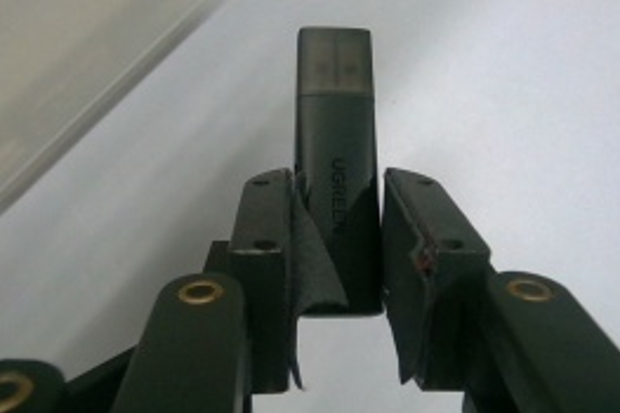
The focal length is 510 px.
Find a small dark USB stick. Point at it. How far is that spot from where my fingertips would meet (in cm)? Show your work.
Where the fingertips would meet: at (334, 223), depth ≈ 10.8 cm
Small dark USB stick: at (338, 145), depth ≈ 9.9 cm
Ahead = object depth - fingertip depth = 9.9 - 10.8 = -0.9 cm
Right of the fingertips ≈ 0.0 cm
Down from the fingertips ≈ -1.5 cm
Total distance = sqrt(ahead^2 + right^2 + down^2) = sqrt((-0.9)^2 + 0.0^2 + (-1.5)^2) = 1.7 cm
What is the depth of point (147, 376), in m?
0.060
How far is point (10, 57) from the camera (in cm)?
17.5
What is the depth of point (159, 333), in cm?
6.8
